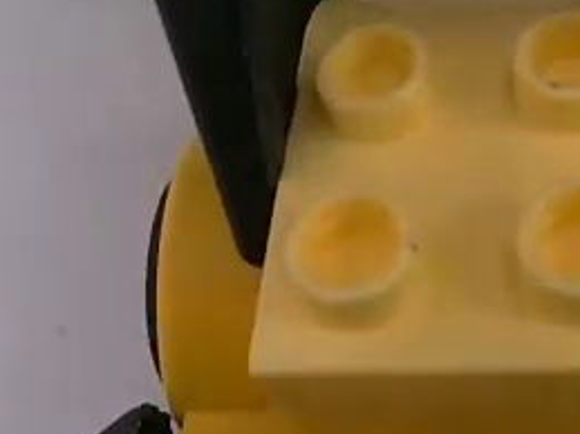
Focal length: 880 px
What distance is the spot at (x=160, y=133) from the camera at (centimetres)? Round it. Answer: about 14 cm
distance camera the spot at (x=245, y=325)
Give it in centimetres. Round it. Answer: about 9 cm
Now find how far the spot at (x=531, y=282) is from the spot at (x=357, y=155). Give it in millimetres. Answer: about 19 mm
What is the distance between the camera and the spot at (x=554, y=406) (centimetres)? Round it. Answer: about 7 cm
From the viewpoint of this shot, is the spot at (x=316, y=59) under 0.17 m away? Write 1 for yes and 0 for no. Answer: 1
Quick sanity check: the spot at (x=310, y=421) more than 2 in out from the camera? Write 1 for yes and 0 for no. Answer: 1
